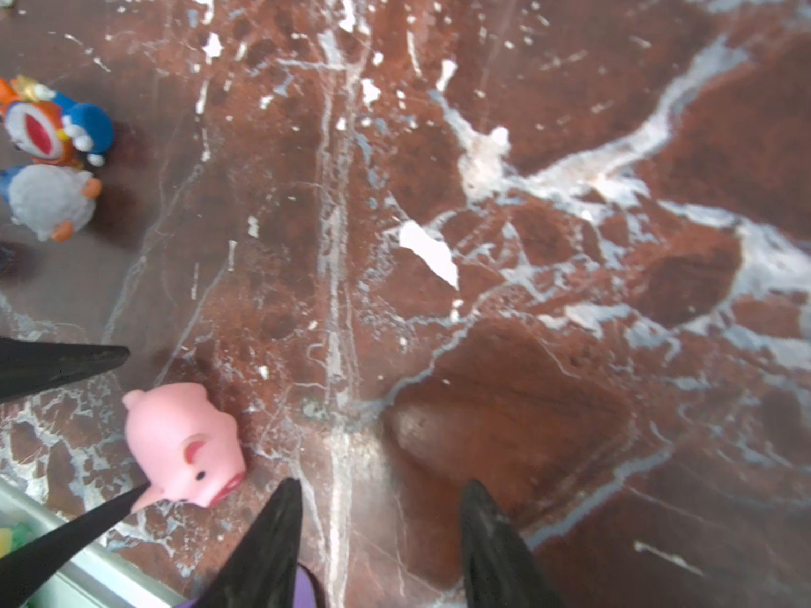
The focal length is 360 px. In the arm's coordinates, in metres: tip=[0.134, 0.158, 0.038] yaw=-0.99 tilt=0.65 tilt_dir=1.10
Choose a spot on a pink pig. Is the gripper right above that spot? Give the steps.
Pink pig: at (183, 437)
Where the gripper would land: (404, 453)
Error right in the image ~ -0.073 m
Error up in the image ~ 0.006 m
Image right, in the arm's axes = (cos(yaw), sin(yaw)) = (cos(-0.99), sin(-0.99)) = (0.549, -0.836)
Image up, in the arm's axes = (-sin(yaw), cos(yaw)) = (0.836, 0.549)
Move = error right * image right + error up * image up = -0.073 * (0.549, -0.836) + 0.006 * (0.836, 0.549) = (-0.035, 0.064) m
Target = tip + move = (0.134, 0.158) + (-0.035, 0.064) = (0.099, 0.222) m
Distance to move = sqrt((-0.035)**2 + 0.064**2) = 0.073 m
Lined up (within 0.02 m)? 0.073 >= 0.02, so no
